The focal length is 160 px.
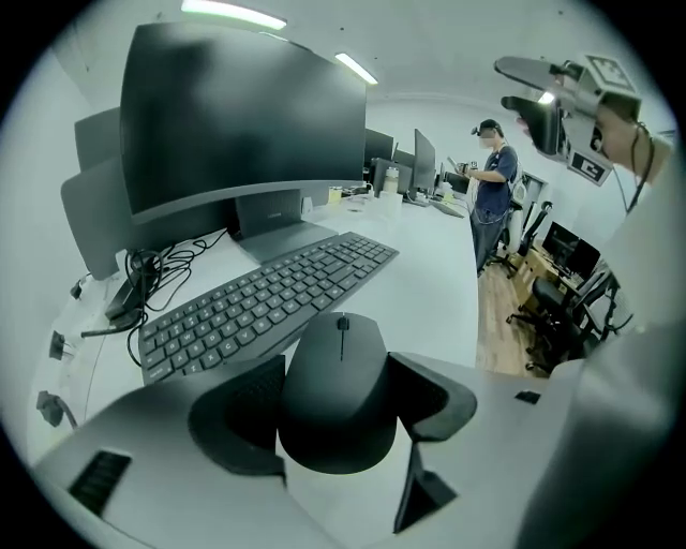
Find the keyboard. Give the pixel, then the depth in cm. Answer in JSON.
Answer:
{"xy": [268, 296], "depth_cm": 18.4}

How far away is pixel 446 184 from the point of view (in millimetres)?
1888

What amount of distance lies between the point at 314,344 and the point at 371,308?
11.3 cm

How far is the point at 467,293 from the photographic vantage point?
24.0cm

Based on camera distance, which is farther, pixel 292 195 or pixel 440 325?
pixel 292 195

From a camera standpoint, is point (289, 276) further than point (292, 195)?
No

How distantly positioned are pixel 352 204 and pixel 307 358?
782 millimetres

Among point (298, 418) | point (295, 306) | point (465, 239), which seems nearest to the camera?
point (298, 418)

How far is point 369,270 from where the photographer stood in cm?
25.2

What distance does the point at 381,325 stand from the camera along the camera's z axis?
182 millimetres

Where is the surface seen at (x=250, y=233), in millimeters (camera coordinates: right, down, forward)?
(-209, -97, 340)

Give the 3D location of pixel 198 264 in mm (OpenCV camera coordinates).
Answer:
(-279, -21, 259)

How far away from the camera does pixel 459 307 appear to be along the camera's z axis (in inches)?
8.33

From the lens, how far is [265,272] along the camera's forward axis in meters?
0.22

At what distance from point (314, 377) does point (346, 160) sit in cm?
47.2

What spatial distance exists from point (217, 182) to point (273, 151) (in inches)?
4.59

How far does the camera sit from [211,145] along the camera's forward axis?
16.3 centimetres

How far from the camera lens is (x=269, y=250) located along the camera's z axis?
0.29m

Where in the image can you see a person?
(494,177)

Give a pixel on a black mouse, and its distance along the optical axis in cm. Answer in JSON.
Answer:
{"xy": [334, 391], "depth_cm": 7.7}
